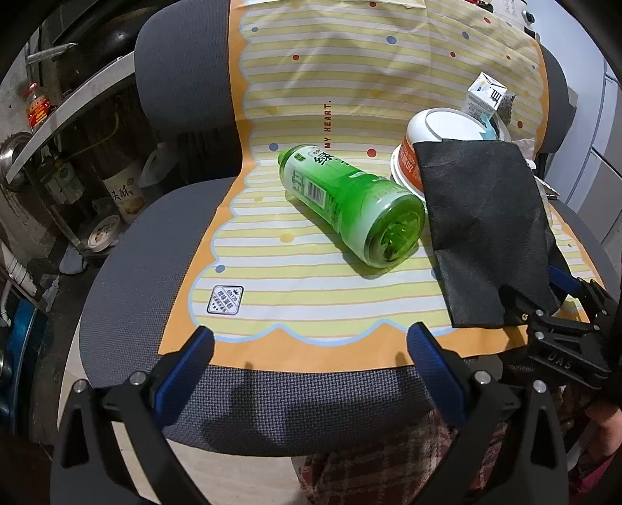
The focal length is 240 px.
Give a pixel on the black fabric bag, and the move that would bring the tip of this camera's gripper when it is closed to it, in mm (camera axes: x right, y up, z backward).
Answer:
(486, 229), offset (133, 59, -13)

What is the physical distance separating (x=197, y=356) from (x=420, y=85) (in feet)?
1.330

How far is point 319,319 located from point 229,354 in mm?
73

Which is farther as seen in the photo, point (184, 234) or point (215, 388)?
point (184, 234)

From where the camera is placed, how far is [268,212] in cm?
27.4

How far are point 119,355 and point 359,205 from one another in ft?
0.809

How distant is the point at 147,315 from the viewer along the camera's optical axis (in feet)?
0.597

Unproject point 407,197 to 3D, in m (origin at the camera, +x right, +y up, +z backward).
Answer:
(0.070, 0.047, -0.159)

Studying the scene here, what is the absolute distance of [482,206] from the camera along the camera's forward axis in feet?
0.474

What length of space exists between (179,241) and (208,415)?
19.2 cm

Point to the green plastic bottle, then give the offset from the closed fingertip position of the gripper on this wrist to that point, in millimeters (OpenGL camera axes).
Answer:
[350,204], offset (31, 79, -48)

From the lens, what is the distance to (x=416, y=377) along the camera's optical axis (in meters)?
0.139

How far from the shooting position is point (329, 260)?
214 millimetres

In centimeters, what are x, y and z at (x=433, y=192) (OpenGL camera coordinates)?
(9.5, 5.4, -16.2)

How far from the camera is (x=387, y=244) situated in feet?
0.573

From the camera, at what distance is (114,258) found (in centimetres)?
23.3

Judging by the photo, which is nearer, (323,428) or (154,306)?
(323,428)

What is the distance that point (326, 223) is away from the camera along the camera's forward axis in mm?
249

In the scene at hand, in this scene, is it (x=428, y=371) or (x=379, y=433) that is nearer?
(x=428, y=371)
